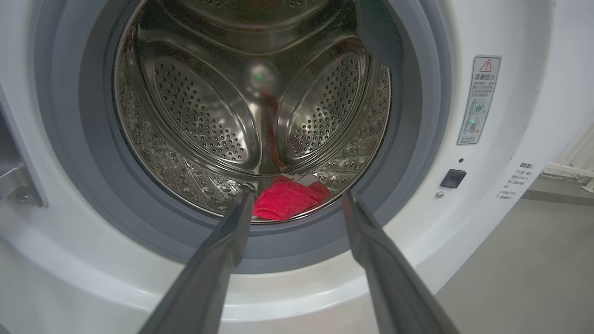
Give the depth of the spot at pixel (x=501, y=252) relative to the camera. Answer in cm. Roughly 98.6 cm from the viewpoint.
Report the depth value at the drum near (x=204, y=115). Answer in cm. Estimated at 54.3 cm.
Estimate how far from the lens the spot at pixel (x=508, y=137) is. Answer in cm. About 22.0 cm from the camera.
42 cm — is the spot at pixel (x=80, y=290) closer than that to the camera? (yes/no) Yes.
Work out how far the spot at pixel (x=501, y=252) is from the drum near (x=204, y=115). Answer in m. It's about 1.311 m.
